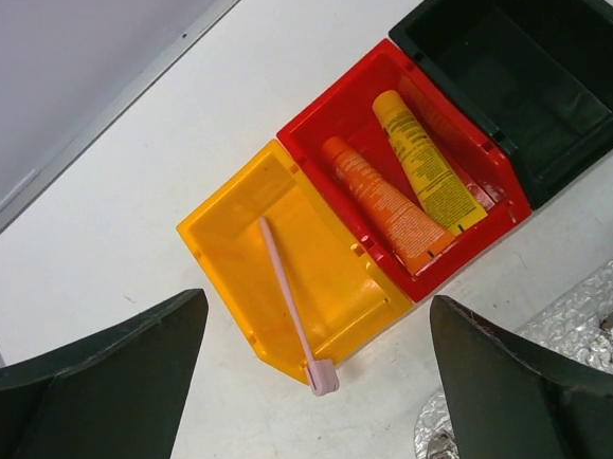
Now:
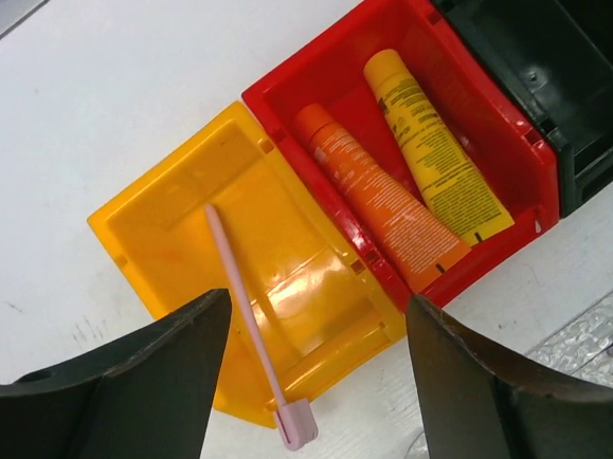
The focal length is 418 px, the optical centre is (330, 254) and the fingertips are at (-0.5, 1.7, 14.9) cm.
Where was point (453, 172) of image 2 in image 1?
[438, 178]
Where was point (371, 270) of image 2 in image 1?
[374, 258]
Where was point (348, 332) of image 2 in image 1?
[363, 308]
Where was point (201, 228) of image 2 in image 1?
[256, 236]
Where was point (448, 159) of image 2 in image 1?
[434, 169]
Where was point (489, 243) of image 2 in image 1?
[470, 232]
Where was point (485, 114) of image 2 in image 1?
[456, 133]
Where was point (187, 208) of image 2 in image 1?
[247, 221]
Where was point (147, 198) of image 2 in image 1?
[217, 212]
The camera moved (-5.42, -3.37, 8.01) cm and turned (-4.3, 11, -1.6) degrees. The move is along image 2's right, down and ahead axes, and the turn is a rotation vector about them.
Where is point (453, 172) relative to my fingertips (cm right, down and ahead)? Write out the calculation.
In image 1: (438, 178)
Lens distortion: small
Corrected for the turn = (438, 178) rotated by (4.3, -11, 1.6) degrees = (359, 150)
Disparity in x = 359 - 453 = -94 px
Pixels from centre = 359 - 330 = 29 px
Depth = (focal length * move right - pixels from centre * move ahead) / disparity = (418 * (-5.42) - 29 * 8.01) / (-94) = (-2265.56 - 232.29) / (-94) = -2497.85 / (-94) = 26.6 cm
Right of the camera = (x - centre x) * depth / focal length = (453 - 330) * 26.6 / 418 = 7.8 cm
Down from the camera = (y - centre y) * depth / focal length = (172 - 254) * 26.6 / 418 = -5.2 cm
From the fingertips = (right, down, depth) - fingertips = (7.8, -5.2, 26.6) - (-0.5, 1.7, 14.9) = (8.3, -6.9, 11.7) cm
Is that point where the fingertips would close? no
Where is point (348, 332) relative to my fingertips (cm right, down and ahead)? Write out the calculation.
In image 1: (363, 308)
Lens distortion: small
Corrected for the turn = (363, 308) rotated by (4.3, -11, 1.6) degrees = (281, 276)
Disparity in x = 281 - 348 = -67 px
Pixels from centre = 281 - 330 = -49 px
Depth = (focal length * move right - pixels from centre * move ahead) / disparity = (418 * (-5.42) - (-49) * 8.01) / (-67) = (-2265.56 - (-392.49)) / (-67) = -1873.07 / (-67) = 28.0 cm
Right of the camera = (x - centre x) * depth / focal length = (348 - 330) * 28.0 / 418 = 1.2 cm
Down from the camera = (y - centre y) * depth / focal length = (332 - 254) * 28.0 / 418 = 5.2 cm
From the fingertips = (right, down, depth) - fingertips = (1.2, 5.2, 28.0) - (-0.5, 1.7, 14.9) = (1.7, 3.5, 13.1) cm
Is that point where the fingertips would close? no
